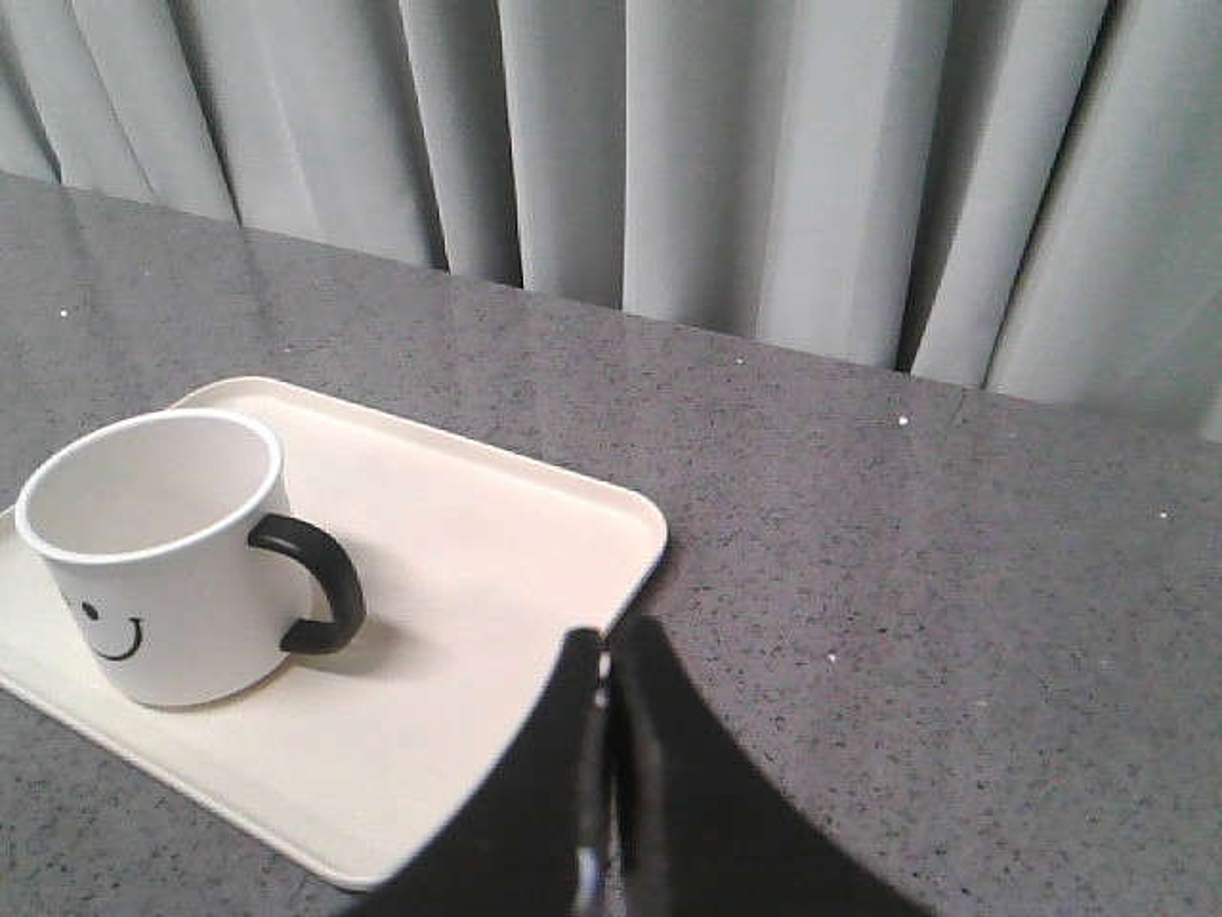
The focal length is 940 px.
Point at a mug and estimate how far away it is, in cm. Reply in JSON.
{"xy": [201, 505], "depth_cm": 41.6}
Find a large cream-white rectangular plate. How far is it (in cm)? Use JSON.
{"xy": [485, 549], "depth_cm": 45.2}
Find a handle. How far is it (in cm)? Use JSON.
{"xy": [277, 533], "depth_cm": 34.8}
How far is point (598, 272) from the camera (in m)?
0.689
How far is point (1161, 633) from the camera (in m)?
0.407
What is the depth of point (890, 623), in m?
0.413
